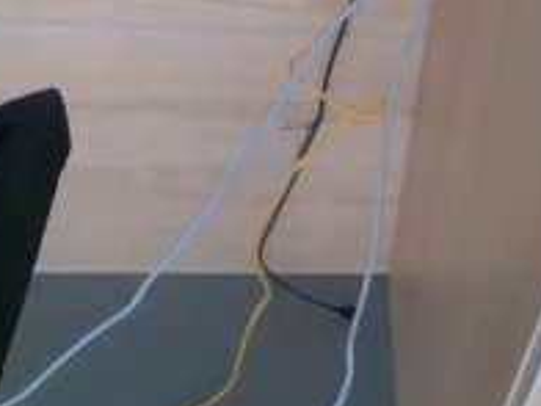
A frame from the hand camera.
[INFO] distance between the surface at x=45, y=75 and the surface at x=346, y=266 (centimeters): 45
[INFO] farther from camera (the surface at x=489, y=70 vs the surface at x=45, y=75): surface at x=45, y=75
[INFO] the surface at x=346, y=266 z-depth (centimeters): 118
